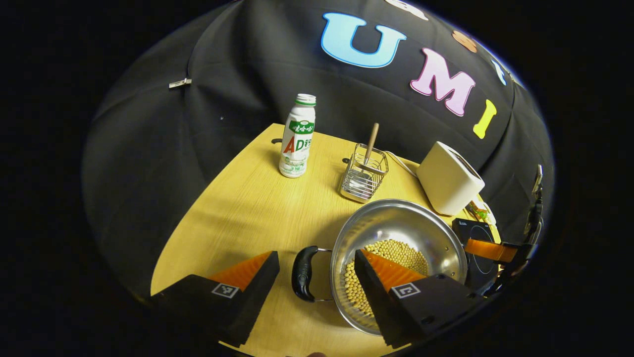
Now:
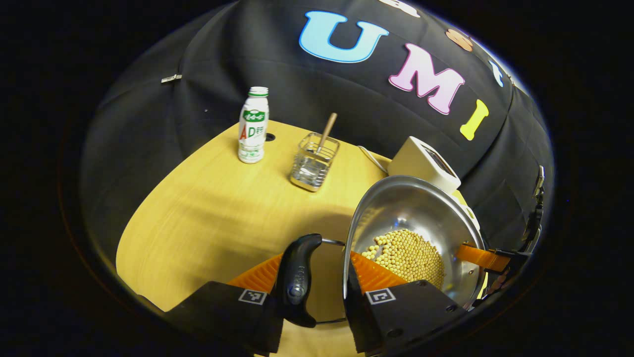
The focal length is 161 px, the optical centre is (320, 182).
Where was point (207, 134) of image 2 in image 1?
[226, 143]
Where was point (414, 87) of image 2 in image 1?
[433, 91]
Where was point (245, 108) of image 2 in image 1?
[293, 118]
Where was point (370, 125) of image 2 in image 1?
[394, 130]
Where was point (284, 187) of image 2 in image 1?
[335, 200]
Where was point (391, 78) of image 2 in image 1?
[412, 83]
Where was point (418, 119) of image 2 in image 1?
[437, 122]
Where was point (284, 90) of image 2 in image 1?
hidden
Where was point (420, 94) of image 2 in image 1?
[438, 98]
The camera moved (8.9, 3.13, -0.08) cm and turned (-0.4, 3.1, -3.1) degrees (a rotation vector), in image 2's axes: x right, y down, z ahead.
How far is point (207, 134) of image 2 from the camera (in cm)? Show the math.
Same point in image 1: (226, 143)
Lens distortion: too large to triangulate
Depth ≈ 59.3 cm
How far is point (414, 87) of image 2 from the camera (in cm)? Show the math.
Same point in image 1: (433, 91)
Lens distortion: too large to triangulate
Depth ≈ 47.2 cm
